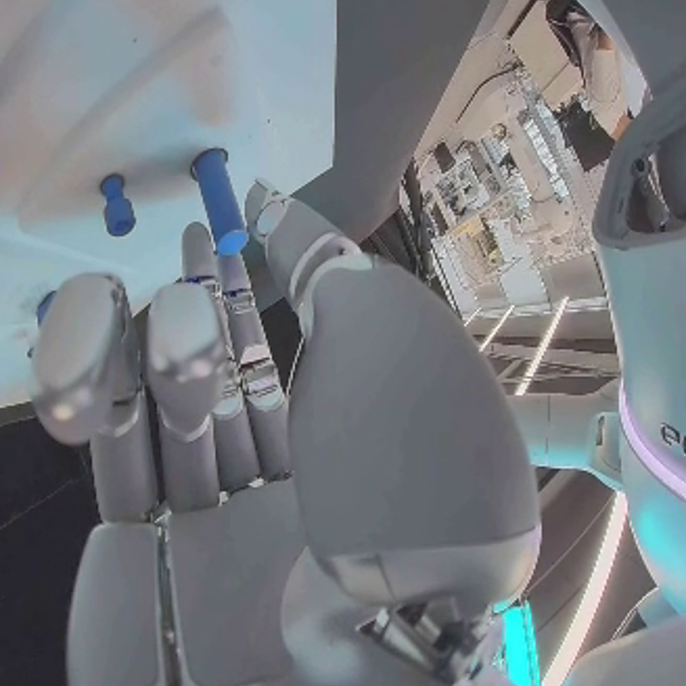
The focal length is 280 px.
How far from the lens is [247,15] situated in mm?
73

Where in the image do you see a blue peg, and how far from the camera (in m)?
[218, 201], 0.115 m

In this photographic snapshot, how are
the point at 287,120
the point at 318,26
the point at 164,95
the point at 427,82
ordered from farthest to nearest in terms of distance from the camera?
the point at 427,82 > the point at 287,120 > the point at 318,26 > the point at 164,95

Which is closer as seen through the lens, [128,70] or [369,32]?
[128,70]

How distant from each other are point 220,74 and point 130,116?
4.0 cm

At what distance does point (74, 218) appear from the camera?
0.087m

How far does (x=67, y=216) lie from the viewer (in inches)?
3.29

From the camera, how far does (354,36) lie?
11.5 centimetres

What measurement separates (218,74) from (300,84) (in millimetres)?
52

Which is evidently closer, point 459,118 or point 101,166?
point 101,166

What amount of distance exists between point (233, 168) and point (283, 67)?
5.9 centimetres

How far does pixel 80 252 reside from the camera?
10.6 centimetres

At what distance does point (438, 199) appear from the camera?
2979 mm

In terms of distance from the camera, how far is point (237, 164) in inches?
5.76

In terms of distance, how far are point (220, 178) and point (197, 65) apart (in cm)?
4.6

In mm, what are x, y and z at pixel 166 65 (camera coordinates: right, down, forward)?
(-62, -80, 68)

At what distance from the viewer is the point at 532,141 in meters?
2.107

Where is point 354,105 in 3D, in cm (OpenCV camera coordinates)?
(1.1, -13.5, 17.3)
